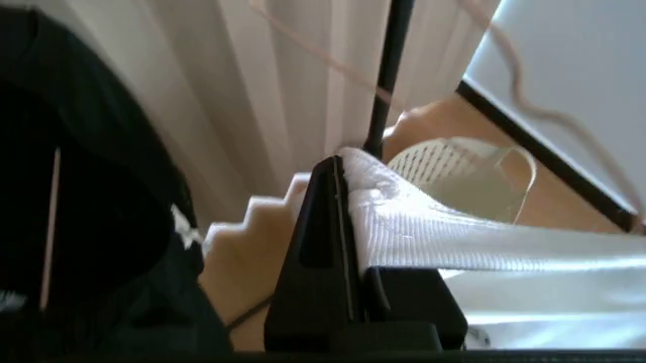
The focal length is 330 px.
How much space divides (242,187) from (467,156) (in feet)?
2.65

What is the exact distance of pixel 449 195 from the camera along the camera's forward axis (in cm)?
130.6

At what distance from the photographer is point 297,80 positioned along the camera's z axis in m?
0.93

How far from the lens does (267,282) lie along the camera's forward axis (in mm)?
1212

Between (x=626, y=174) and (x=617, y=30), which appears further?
(x=626, y=174)

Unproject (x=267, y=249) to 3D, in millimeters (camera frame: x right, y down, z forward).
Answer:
(-200, 259, 1277)

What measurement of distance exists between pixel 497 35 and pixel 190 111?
122.0 centimetres

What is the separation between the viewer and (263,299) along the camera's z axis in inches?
46.74

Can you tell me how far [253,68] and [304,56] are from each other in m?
0.16

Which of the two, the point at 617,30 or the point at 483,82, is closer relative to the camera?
the point at 617,30

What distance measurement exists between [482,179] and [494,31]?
629 mm

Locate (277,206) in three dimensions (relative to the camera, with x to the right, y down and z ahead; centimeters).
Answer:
(-17.5, 9.7, 136.2)

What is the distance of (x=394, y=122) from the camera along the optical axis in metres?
1.51

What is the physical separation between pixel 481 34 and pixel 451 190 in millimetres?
647

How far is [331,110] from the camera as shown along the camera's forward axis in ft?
3.61

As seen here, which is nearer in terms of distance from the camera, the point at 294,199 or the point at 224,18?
the point at 224,18

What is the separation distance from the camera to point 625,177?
47.33 inches

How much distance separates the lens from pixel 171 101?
733 mm

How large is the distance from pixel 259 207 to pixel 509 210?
0.90 m

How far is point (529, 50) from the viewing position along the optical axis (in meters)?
1.24

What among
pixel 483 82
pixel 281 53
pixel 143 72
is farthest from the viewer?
pixel 483 82

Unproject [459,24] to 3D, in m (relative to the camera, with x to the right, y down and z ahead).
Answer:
(0.496, -0.560, 1.166)

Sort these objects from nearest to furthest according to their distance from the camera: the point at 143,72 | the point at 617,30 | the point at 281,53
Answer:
the point at 143,72 → the point at 281,53 → the point at 617,30
